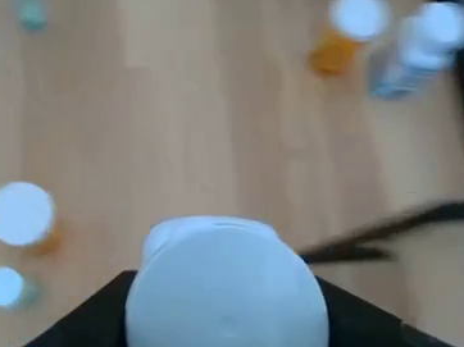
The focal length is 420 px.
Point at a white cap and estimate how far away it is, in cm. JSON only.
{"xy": [21, 210], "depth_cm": 28.5}
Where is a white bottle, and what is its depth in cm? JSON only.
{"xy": [436, 32], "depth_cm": 33.4}
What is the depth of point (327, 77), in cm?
41.1
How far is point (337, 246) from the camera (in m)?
0.276
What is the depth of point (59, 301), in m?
0.337
